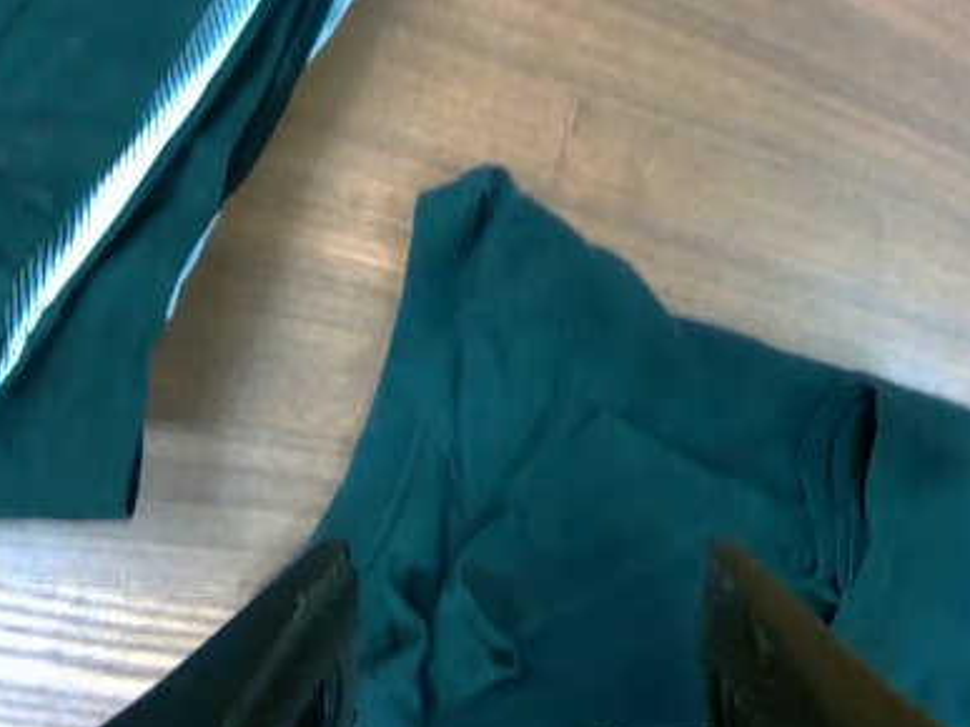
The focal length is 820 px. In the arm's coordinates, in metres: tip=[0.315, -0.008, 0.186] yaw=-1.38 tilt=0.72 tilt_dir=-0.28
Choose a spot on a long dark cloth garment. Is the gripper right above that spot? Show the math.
Long dark cloth garment: pixel (28, 3)
Where the gripper would land: (313, 480)
Gap right in the image ≈ -0.085 m
Gap up in the image ≈ 0.119 m
Image right, in the arm's axes = (cos(yaw), sin(yaw)) = (cos(-1.38), sin(-1.38)) = (0.190, -0.982)
Image up, in the arm's axes = (-sin(yaw), cos(yaw)) = (0.982, 0.190)
Move = gap right · image right + gap up · image up = -0.085 · (0.190, -0.982) + 0.119 · (0.982, 0.190) = (0.101, 0.106) m
Goal = tip + move = (0.315, -0.008) + (0.101, 0.106) = (0.416, 0.098) m
Distance to move = √(0.101² + 0.106²) = 0.146 m
Lined up (within 0.02 m)? 0.146 ≥ 0.02, so no
